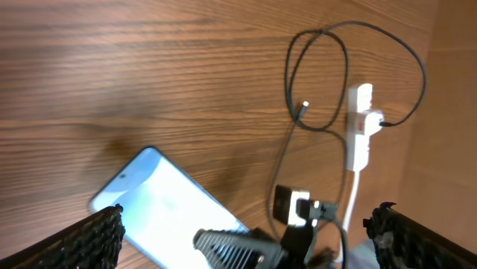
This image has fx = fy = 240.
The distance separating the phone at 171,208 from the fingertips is 147 millimeters.
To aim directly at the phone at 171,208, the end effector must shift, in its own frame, down.
